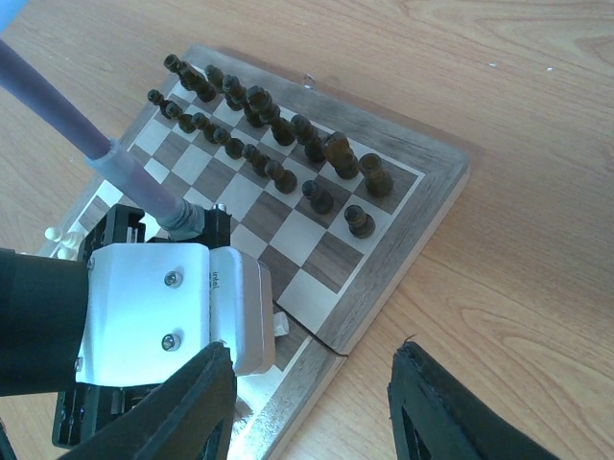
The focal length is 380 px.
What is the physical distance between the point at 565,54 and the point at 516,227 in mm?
126

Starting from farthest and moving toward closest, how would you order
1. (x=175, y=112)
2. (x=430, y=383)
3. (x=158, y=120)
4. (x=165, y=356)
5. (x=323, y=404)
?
1. (x=158, y=120)
2. (x=175, y=112)
3. (x=323, y=404)
4. (x=165, y=356)
5. (x=430, y=383)

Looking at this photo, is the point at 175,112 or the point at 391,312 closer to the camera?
the point at 391,312

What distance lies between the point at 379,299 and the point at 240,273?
11.3cm

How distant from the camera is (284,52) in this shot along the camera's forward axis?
347mm

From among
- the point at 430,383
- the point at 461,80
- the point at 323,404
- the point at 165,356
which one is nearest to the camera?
the point at 430,383

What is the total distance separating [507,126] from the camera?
24.8cm

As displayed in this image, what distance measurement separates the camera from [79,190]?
39.8 centimetres

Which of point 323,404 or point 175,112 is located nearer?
point 323,404

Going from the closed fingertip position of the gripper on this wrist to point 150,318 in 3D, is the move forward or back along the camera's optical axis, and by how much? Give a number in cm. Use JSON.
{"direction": "forward", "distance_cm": 4.2}

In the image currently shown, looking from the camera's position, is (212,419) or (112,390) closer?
(212,419)

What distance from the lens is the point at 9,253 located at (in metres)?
0.146

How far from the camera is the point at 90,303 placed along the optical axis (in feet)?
0.493

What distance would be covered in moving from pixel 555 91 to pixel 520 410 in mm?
198

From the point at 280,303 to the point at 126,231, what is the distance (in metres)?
0.107

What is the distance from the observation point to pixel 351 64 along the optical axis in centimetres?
31.3

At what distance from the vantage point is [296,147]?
0.908 feet

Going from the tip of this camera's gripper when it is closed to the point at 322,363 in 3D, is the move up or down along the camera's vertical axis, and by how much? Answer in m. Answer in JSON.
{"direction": "down", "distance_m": 0.045}

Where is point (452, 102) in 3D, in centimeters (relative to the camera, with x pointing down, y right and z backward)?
(-9.1, 10.4, -26.8)

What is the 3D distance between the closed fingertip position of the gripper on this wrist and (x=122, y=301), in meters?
0.086

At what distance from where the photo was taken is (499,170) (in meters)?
0.241

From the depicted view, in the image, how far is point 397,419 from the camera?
3.42 inches

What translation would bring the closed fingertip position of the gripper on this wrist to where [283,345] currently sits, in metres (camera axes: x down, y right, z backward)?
(0.038, -0.016, -0.137)

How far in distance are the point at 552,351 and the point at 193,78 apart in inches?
12.27

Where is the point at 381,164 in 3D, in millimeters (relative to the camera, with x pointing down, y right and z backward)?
(-37, 42, -213)

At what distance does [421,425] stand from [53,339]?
0.453ft

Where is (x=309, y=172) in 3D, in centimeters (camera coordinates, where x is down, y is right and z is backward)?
(-4.0, 0.1, -26.5)
